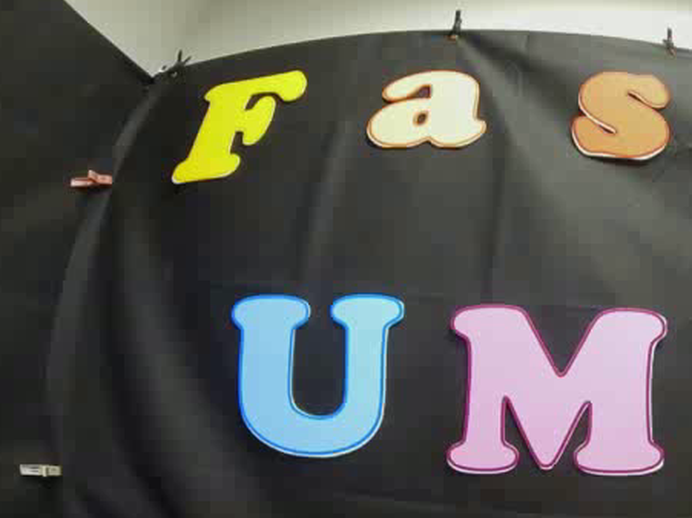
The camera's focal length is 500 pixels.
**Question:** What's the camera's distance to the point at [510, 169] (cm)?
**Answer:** The camera is 93 centimeters from the point at [510, 169].

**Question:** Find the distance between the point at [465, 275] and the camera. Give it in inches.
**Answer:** 34 inches or so.

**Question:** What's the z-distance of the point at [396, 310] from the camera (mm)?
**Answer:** It's roughly 868 millimeters from the lens.

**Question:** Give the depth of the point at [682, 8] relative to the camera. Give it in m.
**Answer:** It's about 1.14 meters away.

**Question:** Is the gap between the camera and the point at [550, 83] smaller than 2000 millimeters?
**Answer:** yes

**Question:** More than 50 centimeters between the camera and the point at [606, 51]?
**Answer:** yes

